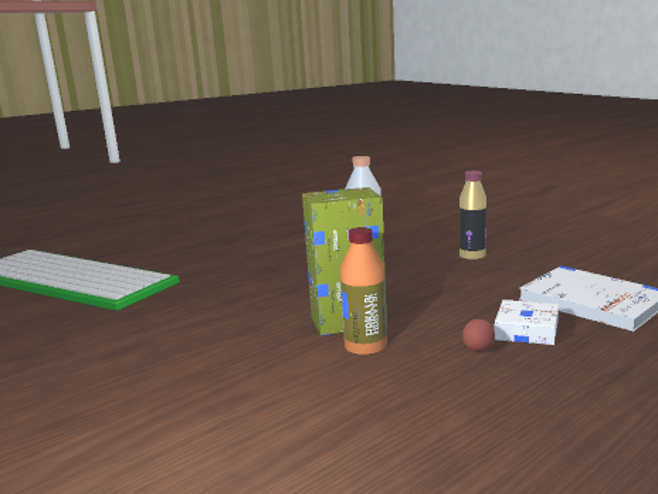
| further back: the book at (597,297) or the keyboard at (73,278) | The keyboard. |
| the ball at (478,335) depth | 88 cm. |
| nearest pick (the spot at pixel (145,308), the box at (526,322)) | The box at (526,322). |
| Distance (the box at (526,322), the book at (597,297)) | 16 cm. |
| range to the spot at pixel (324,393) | 83 cm. |
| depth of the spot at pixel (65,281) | 121 cm. |
